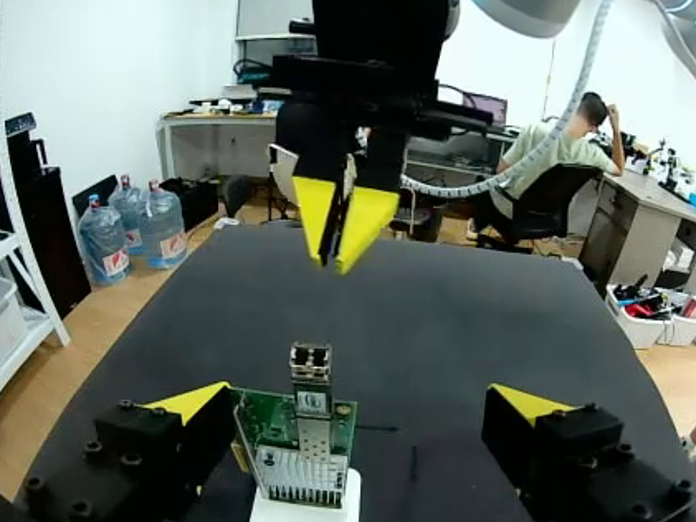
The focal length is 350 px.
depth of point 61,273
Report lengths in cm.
approximately 132 cm

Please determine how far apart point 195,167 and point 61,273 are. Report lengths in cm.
approximately 191 cm

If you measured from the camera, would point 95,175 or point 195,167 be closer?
point 95,175

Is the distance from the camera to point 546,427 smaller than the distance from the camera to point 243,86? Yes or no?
yes

